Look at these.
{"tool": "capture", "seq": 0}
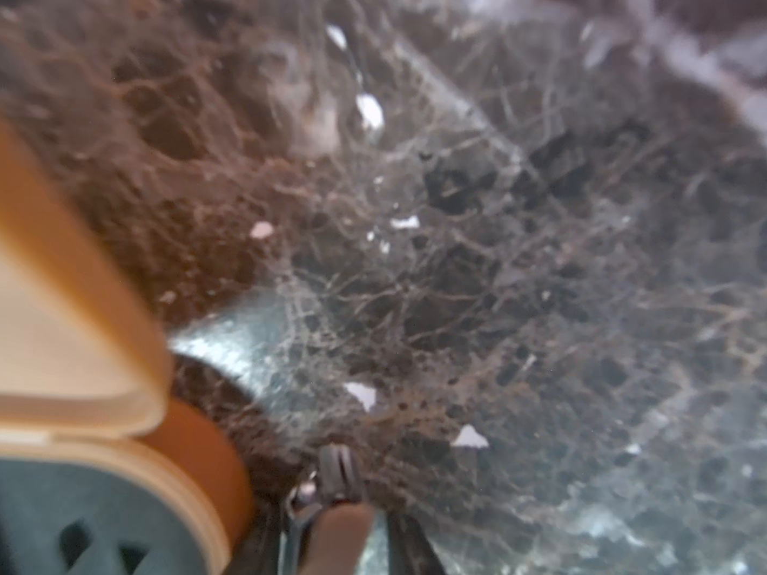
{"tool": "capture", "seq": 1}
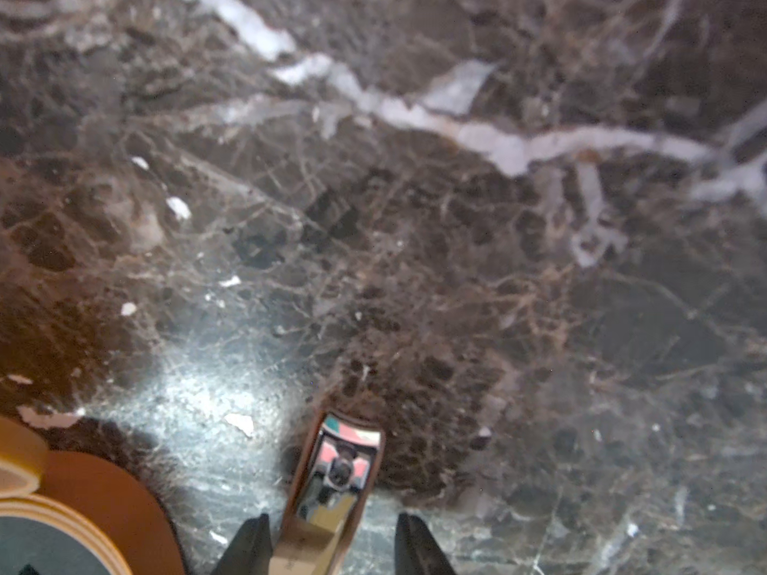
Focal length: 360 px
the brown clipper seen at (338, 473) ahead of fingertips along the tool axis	0.9 centimeters
